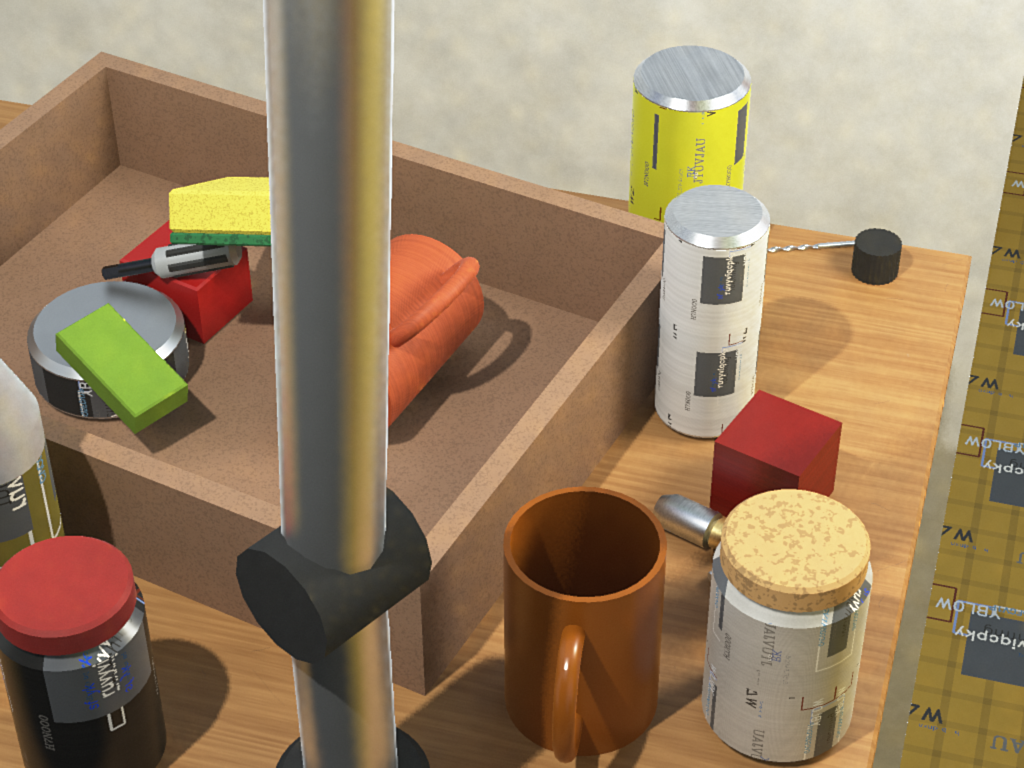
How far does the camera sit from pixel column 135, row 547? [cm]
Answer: Approximately 103.8 cm
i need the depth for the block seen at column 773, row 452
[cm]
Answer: Approximately 105.1 cm
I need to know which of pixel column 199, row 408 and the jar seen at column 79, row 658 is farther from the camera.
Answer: Pixel column 199, row 408
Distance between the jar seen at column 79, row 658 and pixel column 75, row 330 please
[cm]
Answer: Approximately 26.9 cm
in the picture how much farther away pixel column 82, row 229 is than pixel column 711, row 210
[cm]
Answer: Approximately 21.1 cm
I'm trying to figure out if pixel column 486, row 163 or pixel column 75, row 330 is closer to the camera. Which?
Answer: Pixel column 75, row 330
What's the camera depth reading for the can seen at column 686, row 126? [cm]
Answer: Approximately 116.5 cm
